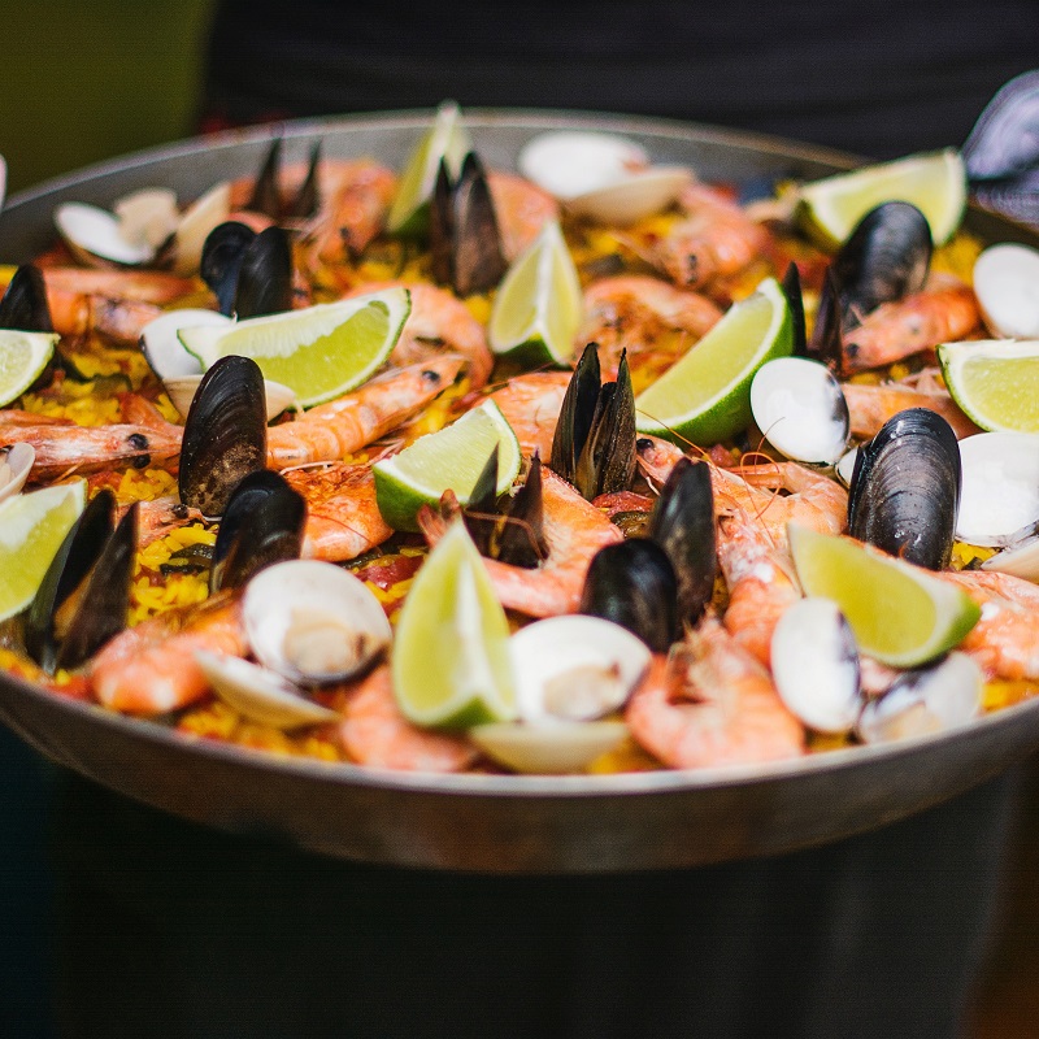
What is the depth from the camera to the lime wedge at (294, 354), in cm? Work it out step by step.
Opposite edges: (180, 343), (411, 298)
Real span across the view ≈ 6.7 cm
Span in the image = √((411 − 180)² + (343 − 298)²) = 235 px
Focal length ≈ 2370 px
Distance = focal length × real span ÷ span in the image = 2370 × 6.7 ÷ 235 = 67.6 cm
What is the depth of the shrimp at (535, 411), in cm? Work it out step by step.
Opposite edges: (545, 371), (545, 462)
Real span across the view ≈ 2.5 cm
Span in the image = 462 − 371 = 91 px
Distance = focal length × real span ÷ span in the image = 2370 × 2.5 ÷ 91 = 65.1 cm
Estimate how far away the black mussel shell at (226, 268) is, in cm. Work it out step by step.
Opposite edges: (246, 224), (220, 312)
Real span across the view ≈ 2.8 cm
Span in the image = √((246 − 220)² + (312 − 224)²) = 92 px
Distance = focal length × real span ÷ span in the image = 2370 × 2.8 ÷ 92 = 72.1 cm
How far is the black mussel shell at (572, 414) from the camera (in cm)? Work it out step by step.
Opposite edges: (595, 343), (560, 475)
Real span across the view ≈ 3.6 cm
Span in the image = √((595 − 560)² + (475 − 343)²) = 137 px
Distance = focal length × real span ÷ span in the image = 2370 × 3.6 ÷ 137 = 62.3 cm
